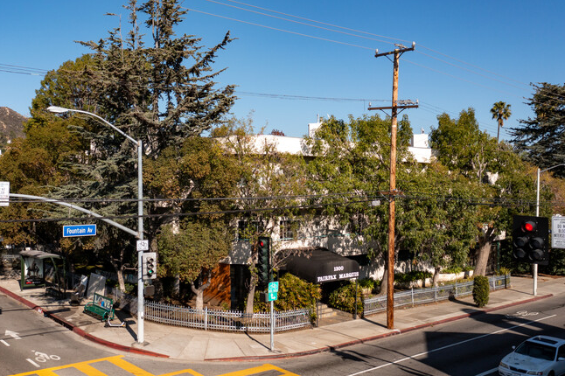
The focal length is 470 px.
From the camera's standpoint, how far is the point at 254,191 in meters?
23.6

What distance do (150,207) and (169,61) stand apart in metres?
8.20

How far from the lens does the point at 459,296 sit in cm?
3326

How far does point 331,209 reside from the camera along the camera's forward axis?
27.2 meters

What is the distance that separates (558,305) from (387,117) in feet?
57.0

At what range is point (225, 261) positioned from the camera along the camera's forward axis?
28.3 metres

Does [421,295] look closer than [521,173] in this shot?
Yes

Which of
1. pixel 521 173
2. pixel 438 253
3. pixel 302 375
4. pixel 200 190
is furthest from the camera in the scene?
pixel 521 173

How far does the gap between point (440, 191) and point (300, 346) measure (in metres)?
13.5

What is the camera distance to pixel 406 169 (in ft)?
97.0

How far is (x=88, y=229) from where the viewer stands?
1889 centimetres

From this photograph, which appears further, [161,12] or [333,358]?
[161,12]

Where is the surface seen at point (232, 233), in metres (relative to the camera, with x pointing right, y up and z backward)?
(-2.69, -2.41, -24.85)

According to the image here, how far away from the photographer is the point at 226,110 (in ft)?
86.7

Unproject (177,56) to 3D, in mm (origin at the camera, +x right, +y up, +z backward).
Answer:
(-5717, 7140, -25228)

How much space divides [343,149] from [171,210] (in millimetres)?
11394

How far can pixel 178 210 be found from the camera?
25.4 meters

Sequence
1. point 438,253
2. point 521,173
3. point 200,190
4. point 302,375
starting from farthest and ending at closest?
point 521,173
point 438,253
point 200,190
point 302,375

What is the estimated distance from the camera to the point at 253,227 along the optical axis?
2413 cm

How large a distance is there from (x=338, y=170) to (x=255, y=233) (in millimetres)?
7912

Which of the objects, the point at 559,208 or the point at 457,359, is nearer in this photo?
the point at 457,359

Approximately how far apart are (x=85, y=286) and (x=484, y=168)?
103ft

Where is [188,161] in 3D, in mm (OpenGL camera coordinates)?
(-4434, 1258, -21936)
